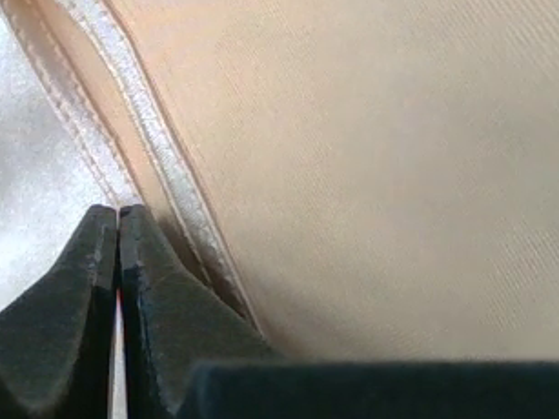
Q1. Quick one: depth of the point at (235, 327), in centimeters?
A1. Its depth is about 9.0 centimeters.

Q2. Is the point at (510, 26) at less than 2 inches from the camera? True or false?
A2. False

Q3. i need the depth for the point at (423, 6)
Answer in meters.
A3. The depth is 0.105 meters.

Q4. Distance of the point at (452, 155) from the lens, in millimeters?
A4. Looks like 105 millimeters.

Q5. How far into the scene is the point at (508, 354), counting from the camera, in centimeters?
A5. 10.3 centimeters.

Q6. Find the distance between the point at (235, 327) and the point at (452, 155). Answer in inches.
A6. Best guess: 1.4 inches.

